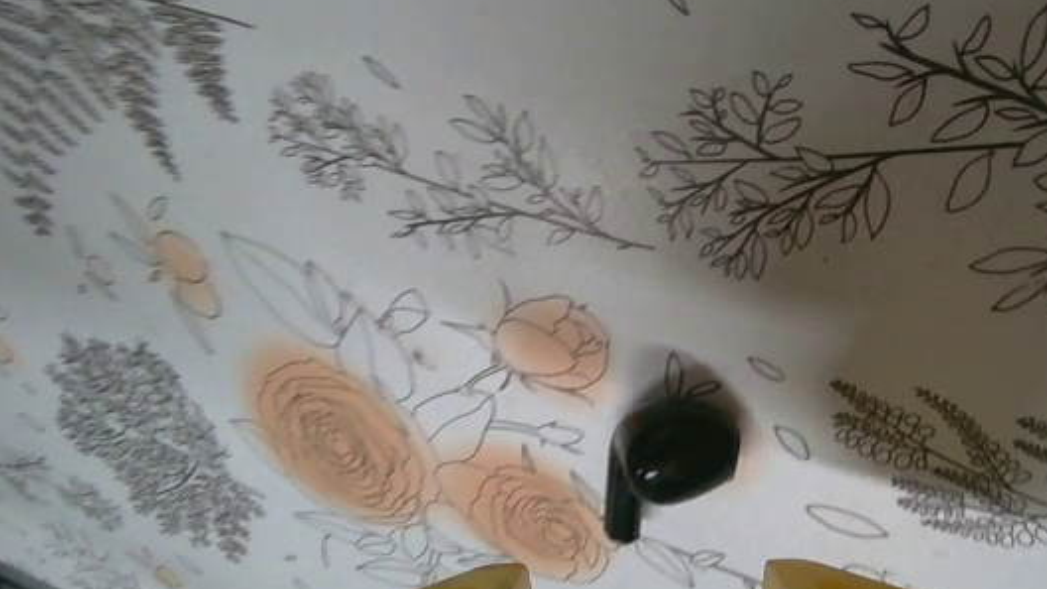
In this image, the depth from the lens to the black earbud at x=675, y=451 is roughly 10.5 cm.
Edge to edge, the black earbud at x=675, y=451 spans 1.4 cm.
